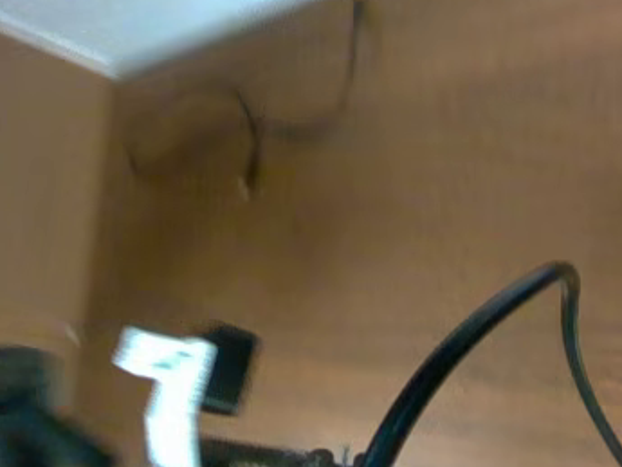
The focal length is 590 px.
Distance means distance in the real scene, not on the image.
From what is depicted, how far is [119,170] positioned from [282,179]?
0.345 meters

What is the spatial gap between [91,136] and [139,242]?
0.202m

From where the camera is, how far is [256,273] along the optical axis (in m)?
0.678

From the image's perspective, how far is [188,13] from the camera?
78.7 cm

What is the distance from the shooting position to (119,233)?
2.884 feet

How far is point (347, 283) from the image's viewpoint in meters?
0.591

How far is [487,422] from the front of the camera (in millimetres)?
469

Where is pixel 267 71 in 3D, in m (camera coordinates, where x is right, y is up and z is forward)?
(-0.051, 0.197, 0.731)

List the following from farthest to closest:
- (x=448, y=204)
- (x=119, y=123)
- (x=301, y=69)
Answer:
(x=119, y=123), (x=301, y=69), (x=448, y=204)

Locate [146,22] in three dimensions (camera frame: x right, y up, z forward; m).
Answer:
(-0.219, 0.283, 0.818)

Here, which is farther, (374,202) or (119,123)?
(119,123)

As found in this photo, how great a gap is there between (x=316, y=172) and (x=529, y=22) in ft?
0.846

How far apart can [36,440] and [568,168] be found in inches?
16.46

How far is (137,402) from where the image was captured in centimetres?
77.9

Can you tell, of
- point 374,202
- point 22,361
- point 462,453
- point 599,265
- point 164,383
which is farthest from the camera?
point 374,202

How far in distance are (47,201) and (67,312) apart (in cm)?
16.5

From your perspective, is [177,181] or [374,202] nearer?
[374,202]

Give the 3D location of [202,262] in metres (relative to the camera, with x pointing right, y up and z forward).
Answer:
(-0.134, -0.037, 0.744)

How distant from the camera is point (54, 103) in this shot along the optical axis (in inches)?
34.82

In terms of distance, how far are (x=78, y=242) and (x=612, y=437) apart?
761 millimetres

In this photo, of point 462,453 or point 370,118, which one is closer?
point 462,453

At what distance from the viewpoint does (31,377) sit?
22.3 cm

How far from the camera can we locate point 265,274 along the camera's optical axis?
66.8 cm
